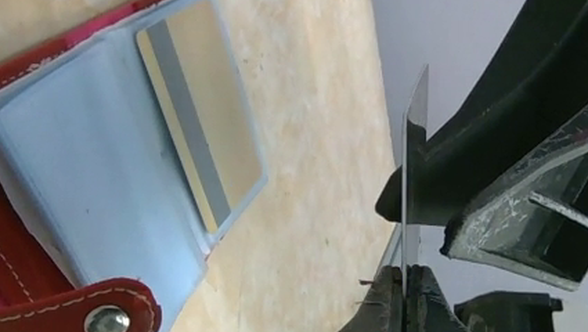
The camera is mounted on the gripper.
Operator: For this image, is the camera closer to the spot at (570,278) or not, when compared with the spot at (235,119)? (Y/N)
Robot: Y.
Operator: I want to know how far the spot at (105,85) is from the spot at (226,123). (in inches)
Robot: Approx. 2.9 inches.
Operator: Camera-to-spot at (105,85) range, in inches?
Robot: Approx. 8.0 inches.
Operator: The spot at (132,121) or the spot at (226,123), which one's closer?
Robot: The spot at (132,121).
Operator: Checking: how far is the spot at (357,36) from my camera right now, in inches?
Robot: Approx. 22.6 inches.
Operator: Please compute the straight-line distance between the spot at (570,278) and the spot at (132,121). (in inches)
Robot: Approx. 6.2 inches.
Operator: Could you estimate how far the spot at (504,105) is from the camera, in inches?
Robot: Approx. 7.3 inches.
